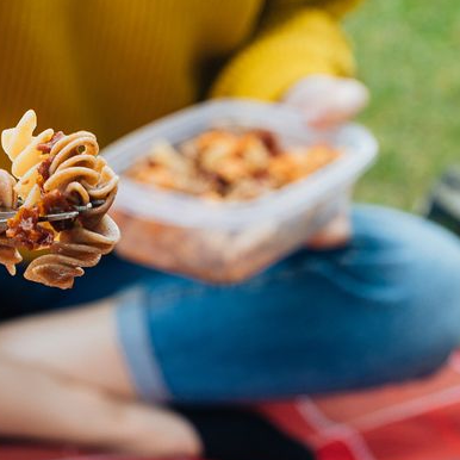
<question>Does the gap between the lens and the black sock exceed 170 cm?</question>
<answer>No</answer>
<question>I'd like the distance from the camera to the clear plastic container at x=231, y=222.</question>
<answer>99.1 cm</answer>
<question>need distance the black sock at x=246, y=439 to the clear plastic container at x=231, y=222</question>
<answer>18.3 cm</answer>
<question>Checking: how far is pixel x=353, y=279 from my camera right now?</question>
<answer>111.8 cm</answer>
<question>distance from pixel x=178, y=385 to pixel x=24, y=367?</question>
<answer>10.6 cm</answer>
<question>Could you estimate how far pixel x=244, y=303 is from the camera?</question>
<answer>111.9 cm</answer>
<question>What distance is pixel x=24, y=367 from the camera at?</question>
<answer>111.4 cm</answer>
